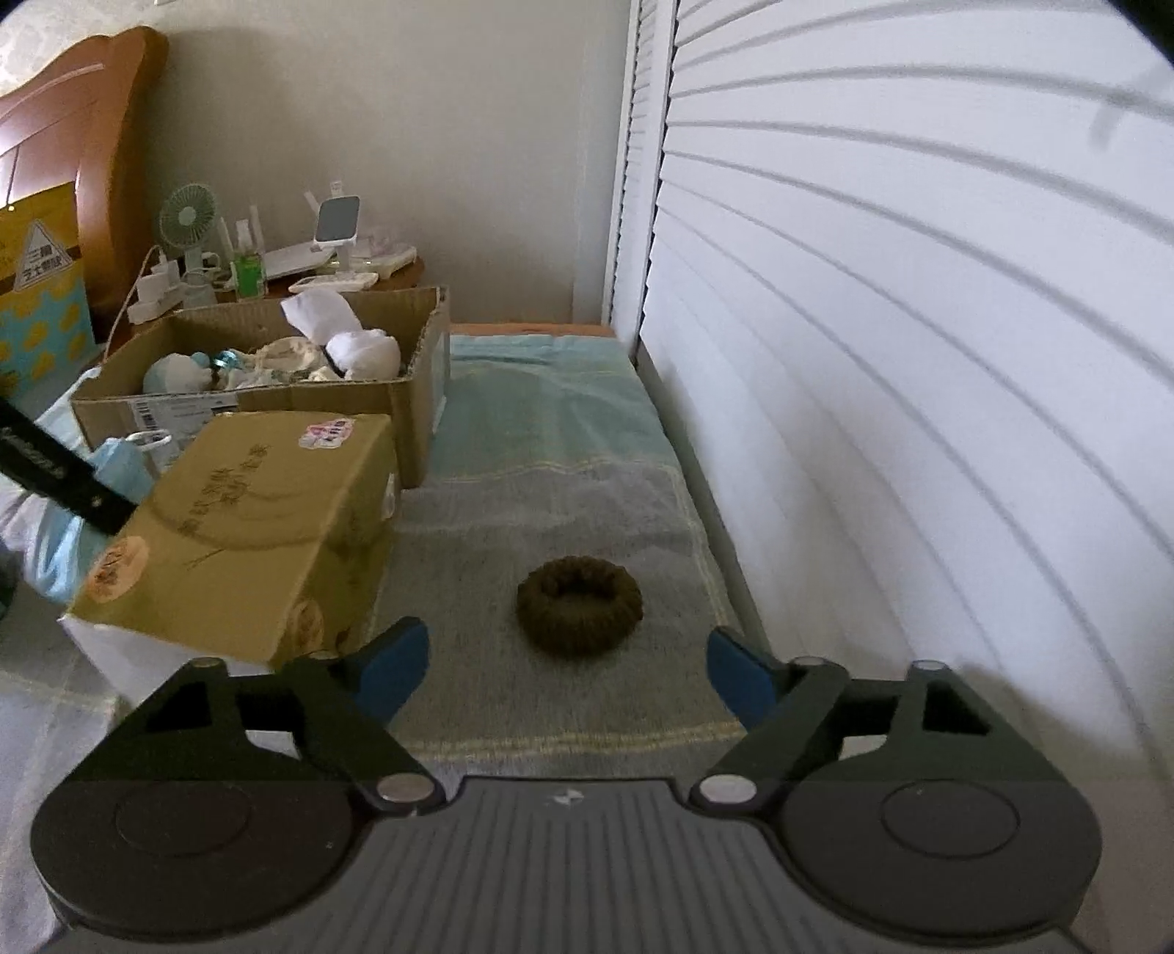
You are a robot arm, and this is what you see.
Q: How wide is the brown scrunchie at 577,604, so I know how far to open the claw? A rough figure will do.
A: 47 millimeters
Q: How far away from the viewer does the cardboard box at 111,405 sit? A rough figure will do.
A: 219 millimeters
